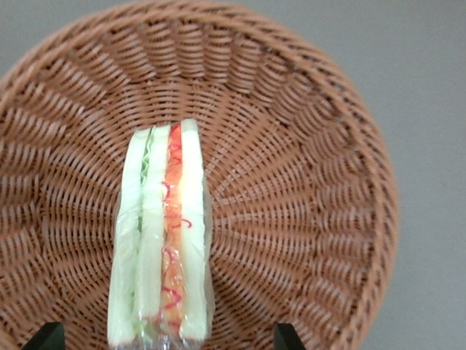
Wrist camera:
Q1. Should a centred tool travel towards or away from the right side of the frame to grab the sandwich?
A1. away from

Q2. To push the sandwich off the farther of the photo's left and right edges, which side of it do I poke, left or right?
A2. left

